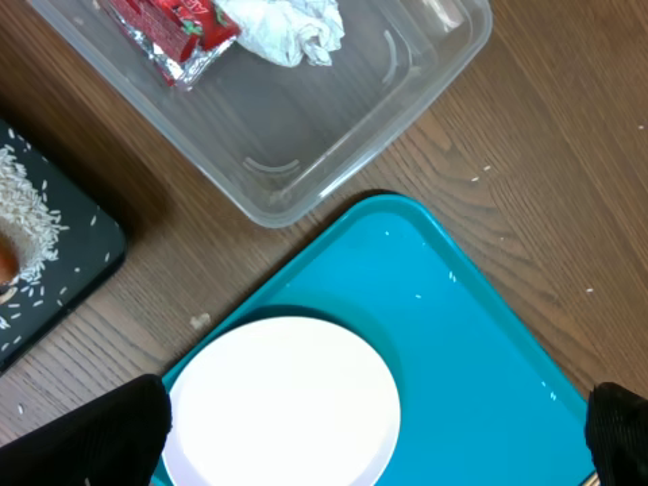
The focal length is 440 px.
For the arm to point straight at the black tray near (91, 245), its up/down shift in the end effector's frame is 0.059 m down.
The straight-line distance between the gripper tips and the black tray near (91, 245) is 0.286 m.
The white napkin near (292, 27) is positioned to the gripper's left.
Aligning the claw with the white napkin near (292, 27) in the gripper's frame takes 0.056 m to the left and 0.074 m up.
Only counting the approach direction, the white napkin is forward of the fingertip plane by 0.239 m.
